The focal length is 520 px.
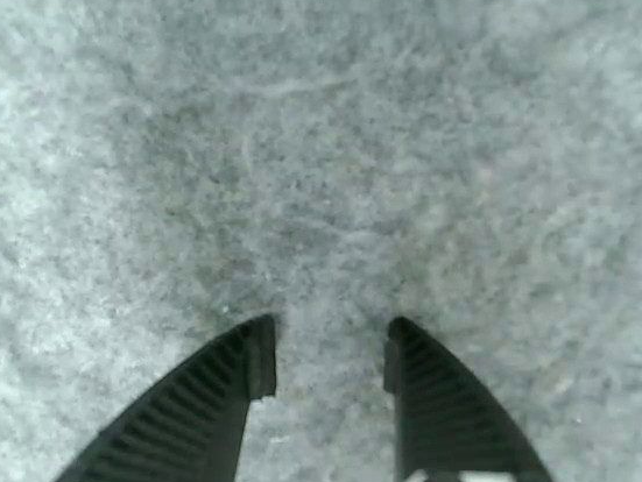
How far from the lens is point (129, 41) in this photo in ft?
0.462

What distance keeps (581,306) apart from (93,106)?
0.153m

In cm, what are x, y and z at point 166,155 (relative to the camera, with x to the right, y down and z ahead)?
(-4.4, -2.4, 14.8)

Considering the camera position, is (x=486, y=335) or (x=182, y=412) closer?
(x=182, y=412)

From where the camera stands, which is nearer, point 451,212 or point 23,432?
point 451,212

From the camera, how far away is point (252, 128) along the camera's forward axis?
146mm

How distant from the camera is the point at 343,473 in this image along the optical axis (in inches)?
7.08

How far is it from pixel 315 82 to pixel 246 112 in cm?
2.1

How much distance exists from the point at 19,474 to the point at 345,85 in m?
0.171

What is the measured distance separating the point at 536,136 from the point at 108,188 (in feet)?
0.398

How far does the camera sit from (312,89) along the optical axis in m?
0.144

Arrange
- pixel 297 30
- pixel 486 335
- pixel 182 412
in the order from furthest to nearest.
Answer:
pixel 486 335, pixel 297 30, pixel 182 412

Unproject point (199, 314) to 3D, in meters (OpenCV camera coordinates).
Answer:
(-0.038, 0.023, 0.163)

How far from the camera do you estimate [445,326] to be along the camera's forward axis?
6.42 inches

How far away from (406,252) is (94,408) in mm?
114

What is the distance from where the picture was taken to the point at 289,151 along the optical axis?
14.8 cm

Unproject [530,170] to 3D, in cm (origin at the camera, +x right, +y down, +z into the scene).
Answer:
(5.9, -2.0, 15.0)

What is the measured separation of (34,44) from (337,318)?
0.115 metres

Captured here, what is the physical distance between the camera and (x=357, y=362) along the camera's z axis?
16.7cm

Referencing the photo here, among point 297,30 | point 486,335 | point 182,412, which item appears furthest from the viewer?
point 486,335

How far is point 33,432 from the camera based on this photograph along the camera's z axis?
0.175 metres

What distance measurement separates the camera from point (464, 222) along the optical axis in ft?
0.505
